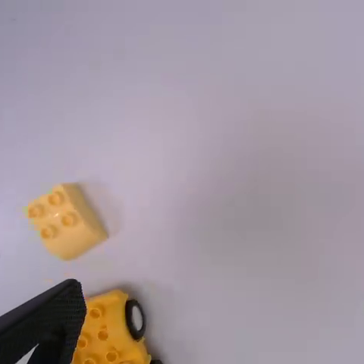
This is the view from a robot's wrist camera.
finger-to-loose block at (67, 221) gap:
146 millimeters
